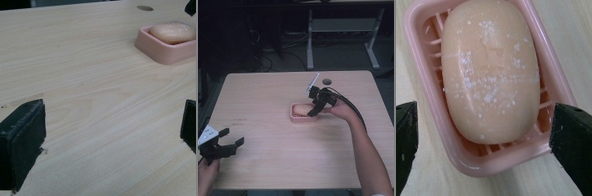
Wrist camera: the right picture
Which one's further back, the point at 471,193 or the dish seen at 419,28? The point at 471,193.
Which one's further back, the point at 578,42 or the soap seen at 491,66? The point at 578,42.
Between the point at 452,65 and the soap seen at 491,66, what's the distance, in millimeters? Estimated: 23 mm.
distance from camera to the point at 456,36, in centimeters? It's roughly 12.1 cm from the lens.
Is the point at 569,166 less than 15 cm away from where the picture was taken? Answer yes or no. yes
